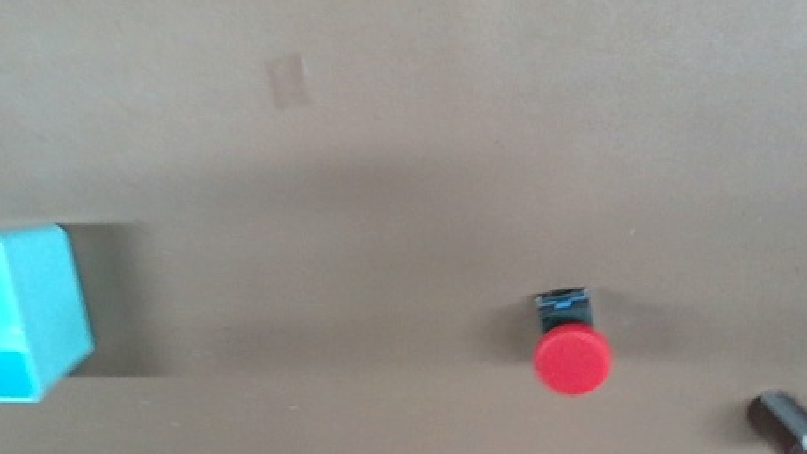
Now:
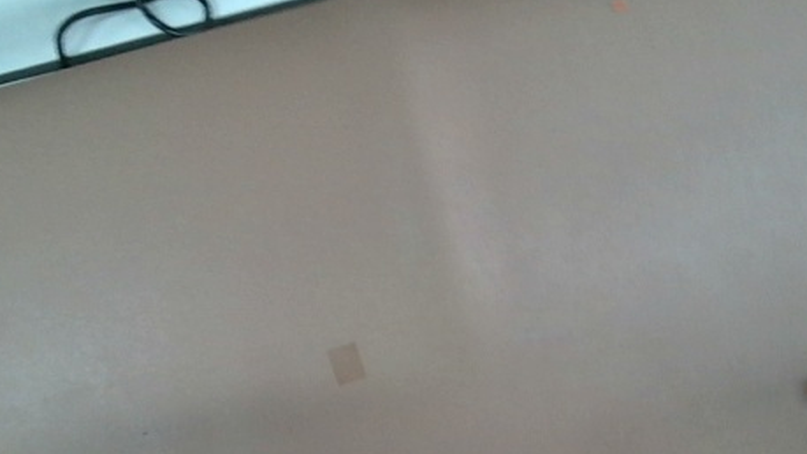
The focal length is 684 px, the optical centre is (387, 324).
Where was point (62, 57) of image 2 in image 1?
out of view
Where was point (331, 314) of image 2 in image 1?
[276, 7]
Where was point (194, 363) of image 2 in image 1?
[99, 54]
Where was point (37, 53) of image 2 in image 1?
out of view
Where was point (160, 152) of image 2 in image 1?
out of view
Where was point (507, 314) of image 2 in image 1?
[512, 40]
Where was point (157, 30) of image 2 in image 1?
out of view
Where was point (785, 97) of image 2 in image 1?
out of view
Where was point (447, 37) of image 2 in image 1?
out of view
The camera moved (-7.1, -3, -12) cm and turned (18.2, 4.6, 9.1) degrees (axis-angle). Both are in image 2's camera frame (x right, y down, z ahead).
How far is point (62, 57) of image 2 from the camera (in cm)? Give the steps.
Same point in image 1: out of view, so can't triangulate
Depth by eye ≈ 55.8 cm
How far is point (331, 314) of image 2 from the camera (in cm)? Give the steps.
Same point in image 1: (276, 7)
Lens distortion: small
Without the rotation = (276, 7) rotated by (-18.2, -4.6, -9.1) degrees = (201, 264)
Parallax in x = 201 − 331 = -130 px
Pixels from centre = 201 − 387 = -186 px
Depth = (focal length × move right − pixels from centre × move ahead) ÷ parallax = (684 × (-7.1) − (-186) × (-12)) ÷ (-130) = (-4856.4 − 2232) ÷ (-130) = -7088.4 ÷ (-130) = 54.5 cm
